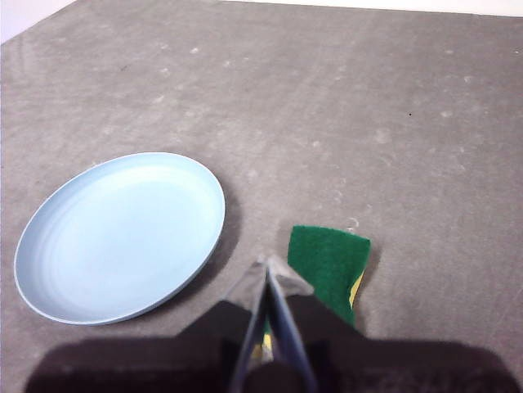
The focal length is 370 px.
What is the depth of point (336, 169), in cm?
40.4
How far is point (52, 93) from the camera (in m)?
0.587
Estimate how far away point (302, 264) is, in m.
0.297
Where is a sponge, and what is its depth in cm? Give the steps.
Pixel: (329, 257)
Endpoints: (289, 264), (360, 280)
Span in pixels = √((360 − 289)² + (280 − 264)²) = 73 px
True span ≈ 5.7 cm
Depth = focal length × true span ÷ span in pixels = 370 × 5.7 ÷ 73 = 28.9 cm
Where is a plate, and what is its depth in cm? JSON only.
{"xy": [122, 237], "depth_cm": 36.9}
